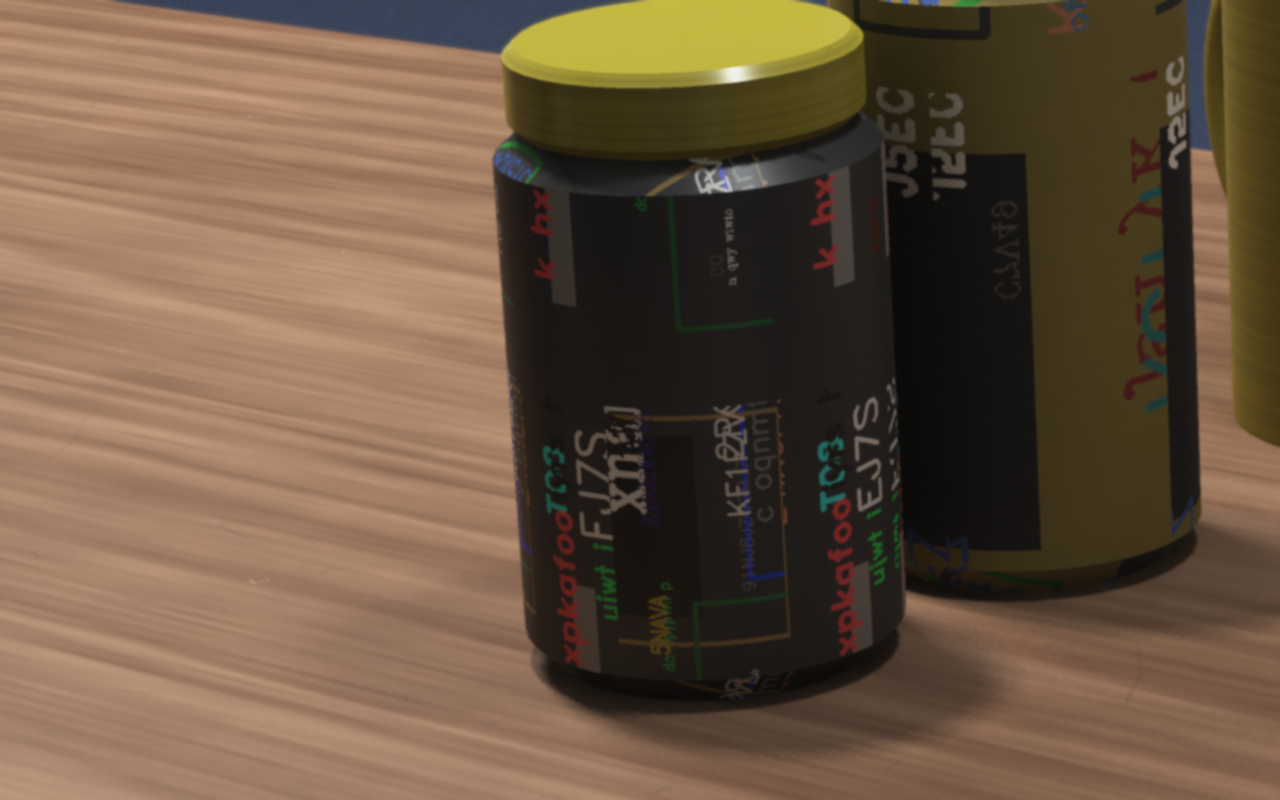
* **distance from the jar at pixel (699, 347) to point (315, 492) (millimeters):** 173
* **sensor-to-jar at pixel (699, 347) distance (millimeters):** 859
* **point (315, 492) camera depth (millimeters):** 1013
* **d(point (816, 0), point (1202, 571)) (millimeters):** 3822
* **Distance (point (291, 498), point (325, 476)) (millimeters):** 15
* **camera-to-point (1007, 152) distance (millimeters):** 899
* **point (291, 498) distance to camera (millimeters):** 1010
